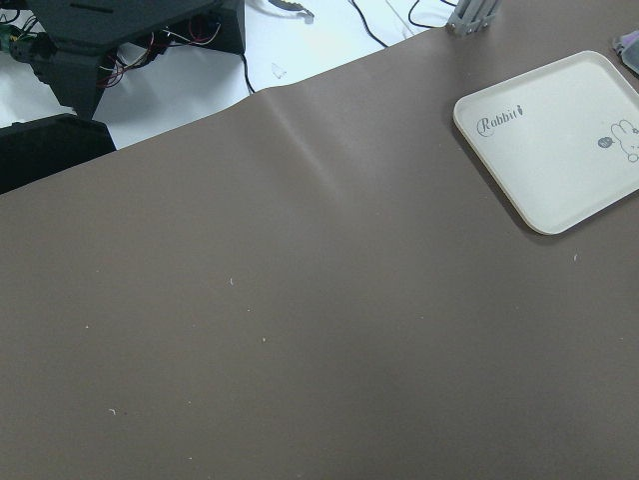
[INFO] camera range to the surface at (357, 60): 0.64 metres
[INFO] distance from camera to the surface at (504, 357): 0.52 metres
[INFO] sensor-to-surface at (292, 288) distance: 0.51 metres
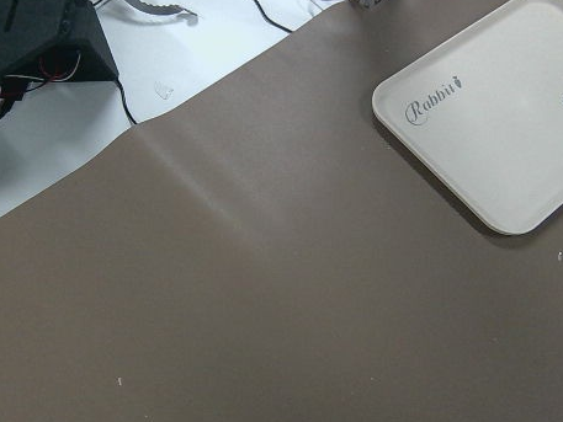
[INFO] camera range to the surface at (94, 172): 0.58 metres
[INFO] distance from camera to the surface at (197, 53): 0.78 metres
[INFO] sensor-to-surface at (118, 84) distance: 0.76 metres
